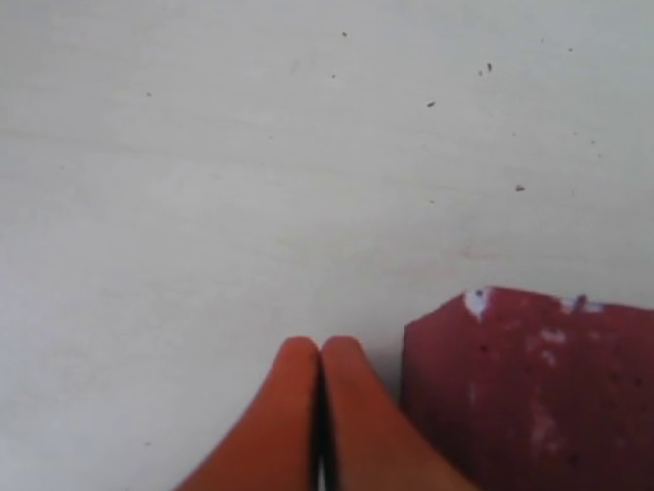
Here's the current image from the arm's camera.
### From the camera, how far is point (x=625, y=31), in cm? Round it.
Approximately 18 cm

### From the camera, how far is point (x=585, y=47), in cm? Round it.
Approximately 18 cm

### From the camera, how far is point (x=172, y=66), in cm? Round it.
Approximately 16 cm

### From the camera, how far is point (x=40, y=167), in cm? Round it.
Approximately 15 cm

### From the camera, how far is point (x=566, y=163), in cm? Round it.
Approximately 17 cm

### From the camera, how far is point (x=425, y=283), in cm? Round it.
Approximately 15 cm

